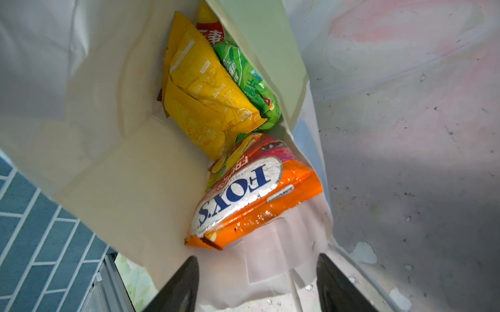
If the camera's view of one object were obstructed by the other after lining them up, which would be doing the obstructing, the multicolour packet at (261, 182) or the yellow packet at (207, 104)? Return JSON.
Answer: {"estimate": "the multicolour packet"}
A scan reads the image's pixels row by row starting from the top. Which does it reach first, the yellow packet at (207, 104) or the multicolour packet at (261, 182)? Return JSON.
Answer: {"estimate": "the yellow packet"}
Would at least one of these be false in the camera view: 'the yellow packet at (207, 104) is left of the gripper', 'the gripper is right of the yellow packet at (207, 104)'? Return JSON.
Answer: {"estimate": "no"}
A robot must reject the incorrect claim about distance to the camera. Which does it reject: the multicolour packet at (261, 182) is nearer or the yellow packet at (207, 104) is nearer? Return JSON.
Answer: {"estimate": "the yellow packet is nearer"}
